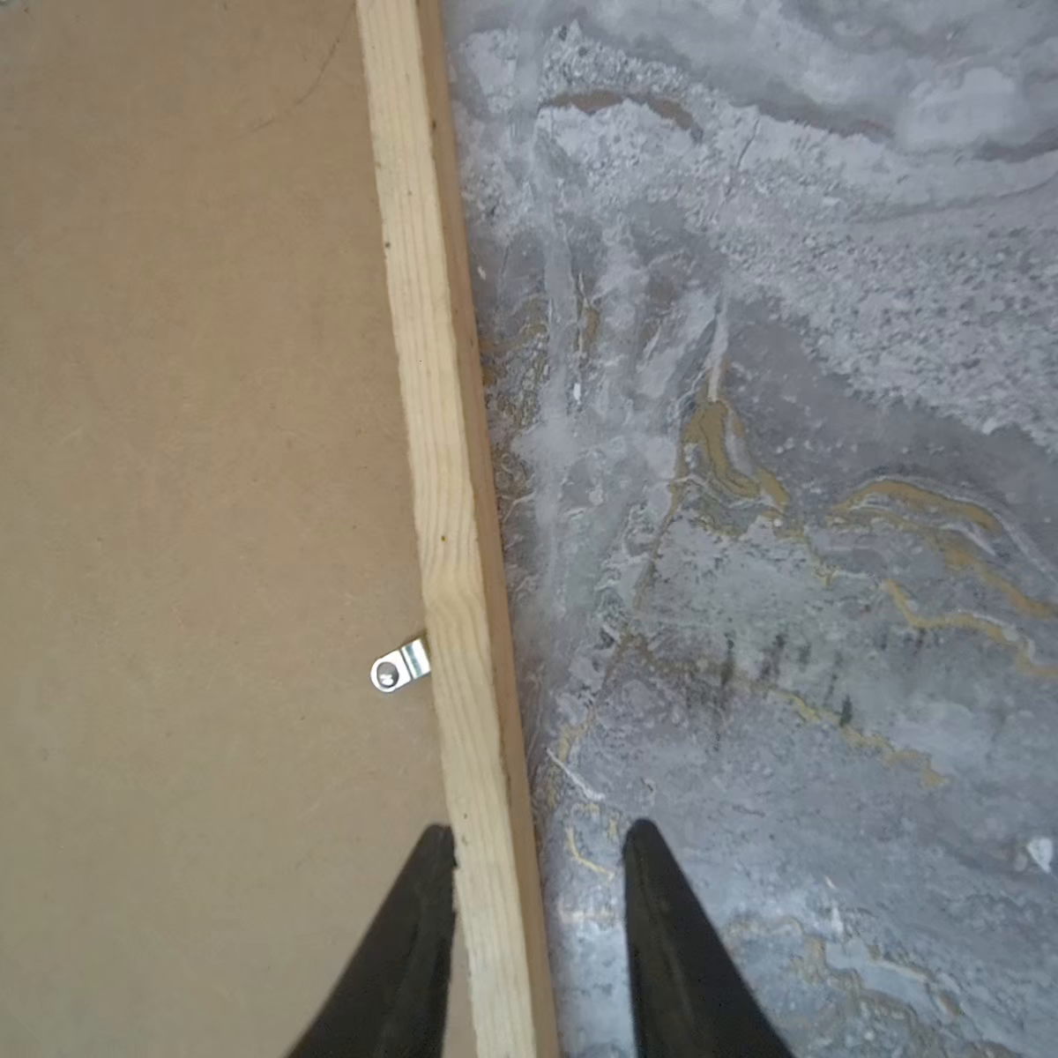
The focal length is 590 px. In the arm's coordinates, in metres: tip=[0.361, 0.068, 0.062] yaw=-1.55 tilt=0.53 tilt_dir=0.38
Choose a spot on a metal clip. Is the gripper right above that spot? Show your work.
Metal clip: pixel (405, 663)
Going straight down, the gripper lands at: (572, 745)
Offset right in the picture ≈ -0.039 m
Offset up in the picture ≈ 0.019 m
Picture right, in the arm's axes = (cos(yaw), sin(yaw)) = (cos(-1.55), sin(-1.55)) = (0.021, -1.000)
Picture up, in the arm's axes = (-sin(yaw), cos(yaw)) = (1.000, 0.021)
Move = offset right × picture right + offset up × picture up = -0.039 × (0.021, -1.000) + 0.019 × (1.000, 0.021) = (0.018, 0.039) m
Target = tip + move = (0.361, 0.068) + (0.018, 0.039) = (0.379, 0.107) m
Distance to move = √(0.018² + 0.039²) = 0.043 m
Lined up (within 0.02 m)? 0.043 ≥ 0.02, so no
